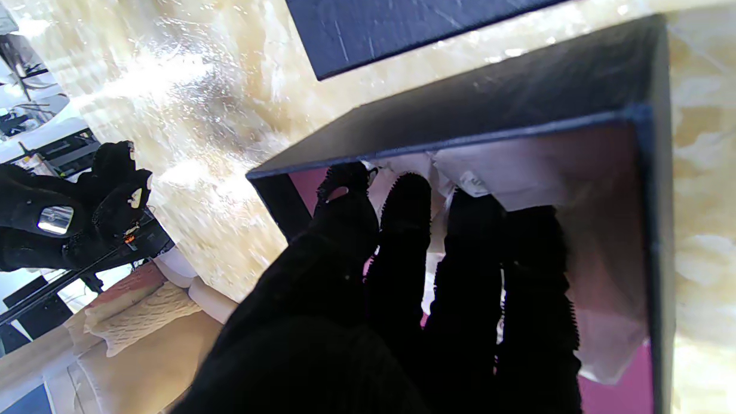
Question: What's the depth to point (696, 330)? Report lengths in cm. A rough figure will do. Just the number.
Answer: 14

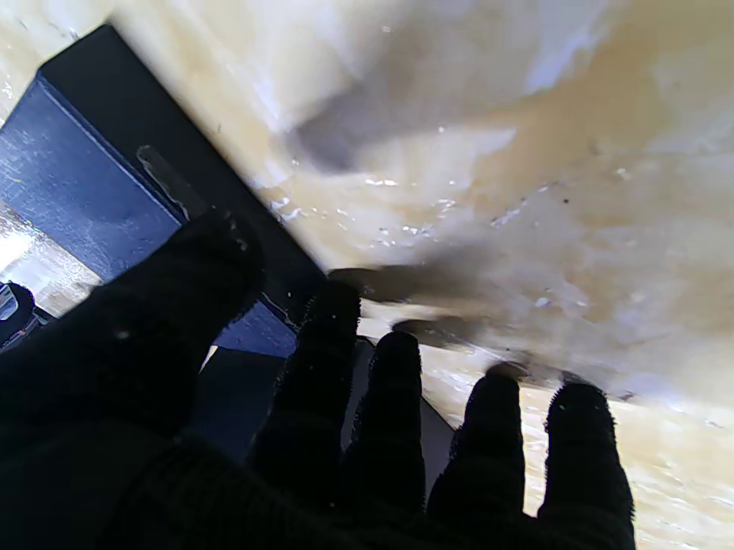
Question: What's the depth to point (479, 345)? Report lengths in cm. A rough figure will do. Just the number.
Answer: 16

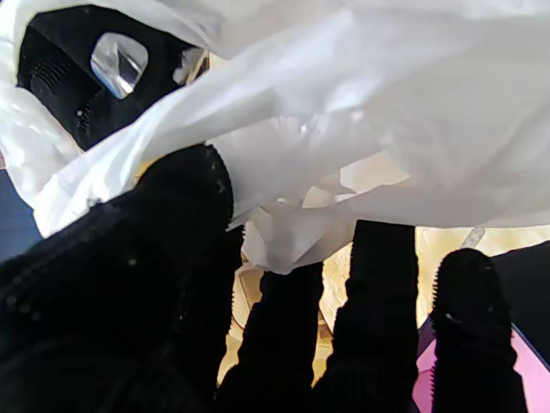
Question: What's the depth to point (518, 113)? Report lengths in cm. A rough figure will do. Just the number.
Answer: 11

